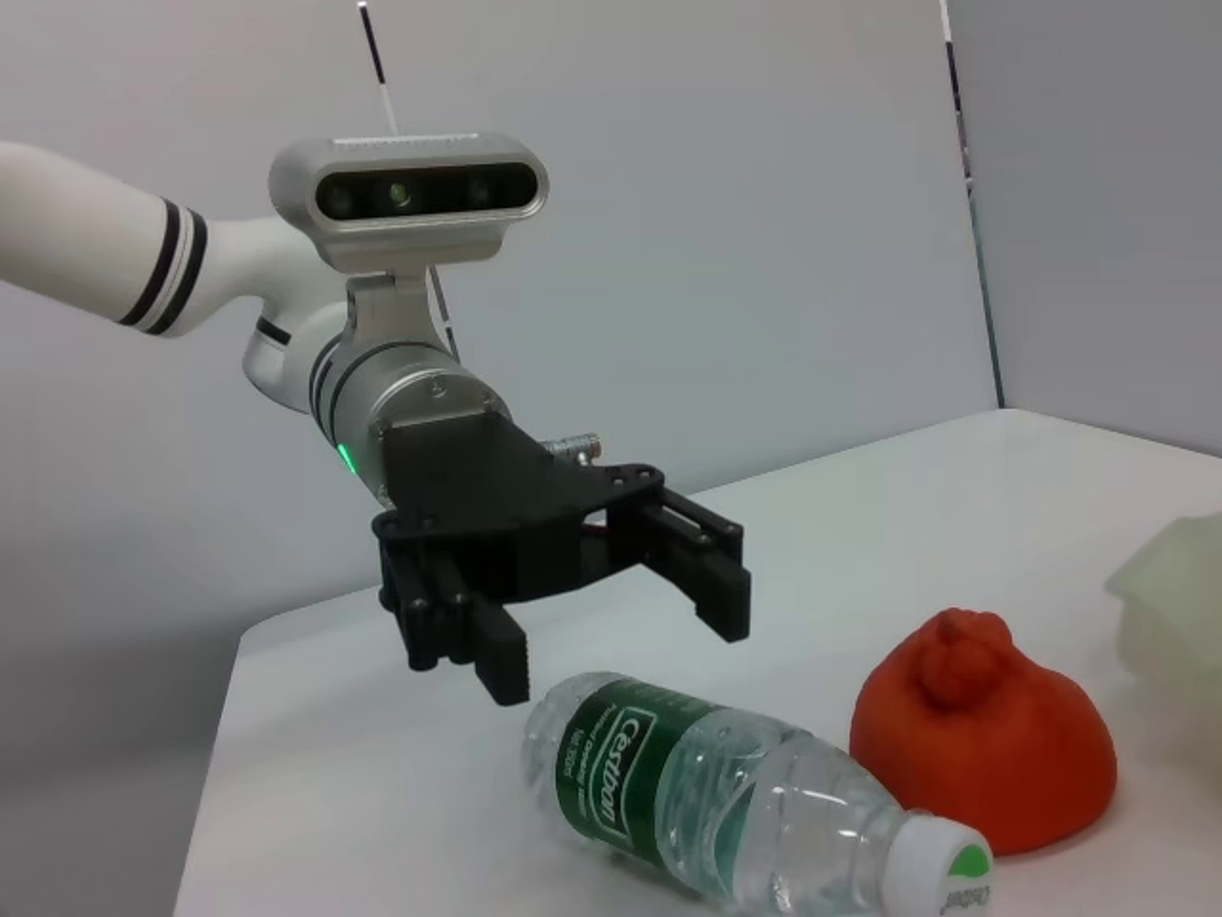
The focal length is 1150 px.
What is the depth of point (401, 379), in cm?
40.6
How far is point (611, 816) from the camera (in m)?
0.398
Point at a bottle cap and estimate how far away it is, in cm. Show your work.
Pixel: (940, 860)
Edges: (884, 866), (991, 866)
Apparent size = 991 - 884 = 107 px
Actual size ≈ 3.0 cm
Distance = focal length * actual size / apparent size = 1150 * 3.0 / 107 = 32.2 cm
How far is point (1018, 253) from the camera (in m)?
0.841
